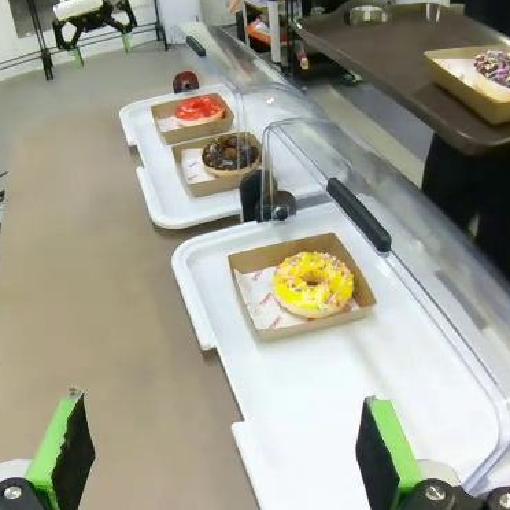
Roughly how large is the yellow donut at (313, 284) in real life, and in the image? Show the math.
Actual size: about 9.2 cm
Edge pixels: (273, 285), (353, 285)
Size in the image = 353 - 273 = 80 px
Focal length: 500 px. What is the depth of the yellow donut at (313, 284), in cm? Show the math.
Distance = focal length * actual size / size in the image = 500 * 9.2 / 80 = 57.5 cm
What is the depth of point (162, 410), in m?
0.51
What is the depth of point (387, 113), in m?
2.74
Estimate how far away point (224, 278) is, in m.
0.62
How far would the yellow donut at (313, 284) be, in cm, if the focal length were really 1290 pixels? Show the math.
Distance = focal length * actual size / size in the image = 1290 * 9.2 / 80 = 148.3 cm
